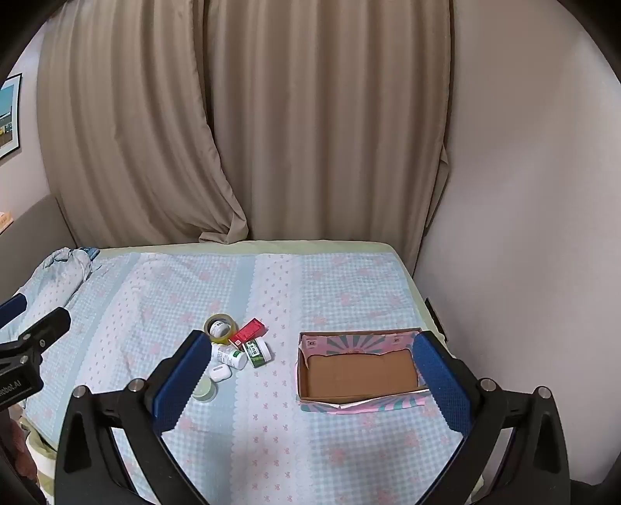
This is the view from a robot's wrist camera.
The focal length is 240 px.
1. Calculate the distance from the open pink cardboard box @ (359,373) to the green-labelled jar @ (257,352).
0.273 m
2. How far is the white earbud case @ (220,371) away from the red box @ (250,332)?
0.144 m
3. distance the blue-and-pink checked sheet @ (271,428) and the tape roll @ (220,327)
0.319 m
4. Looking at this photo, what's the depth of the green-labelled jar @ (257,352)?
0.576 m
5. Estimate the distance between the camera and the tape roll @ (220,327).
0.638 m
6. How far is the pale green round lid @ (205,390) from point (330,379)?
0.322 m
